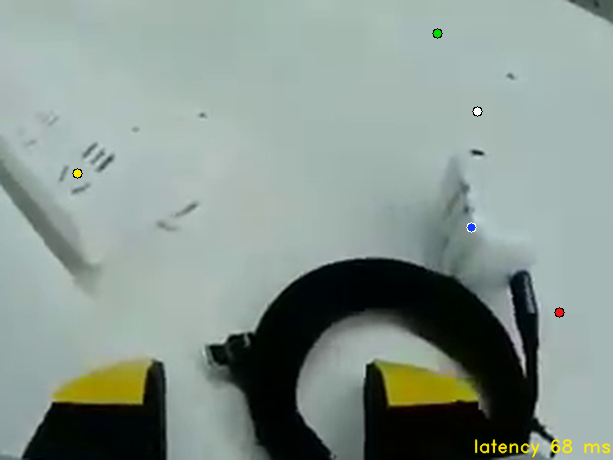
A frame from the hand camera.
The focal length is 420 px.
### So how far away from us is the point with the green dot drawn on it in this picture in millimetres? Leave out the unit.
373

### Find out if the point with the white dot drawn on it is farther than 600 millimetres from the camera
Nope.

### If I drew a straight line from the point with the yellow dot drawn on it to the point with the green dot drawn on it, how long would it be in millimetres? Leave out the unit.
357

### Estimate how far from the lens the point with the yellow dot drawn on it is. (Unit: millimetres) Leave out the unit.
150

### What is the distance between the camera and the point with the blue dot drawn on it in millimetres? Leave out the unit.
146

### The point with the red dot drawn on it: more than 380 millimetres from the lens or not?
Nope.

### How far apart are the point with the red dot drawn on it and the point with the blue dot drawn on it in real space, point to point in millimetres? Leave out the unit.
69

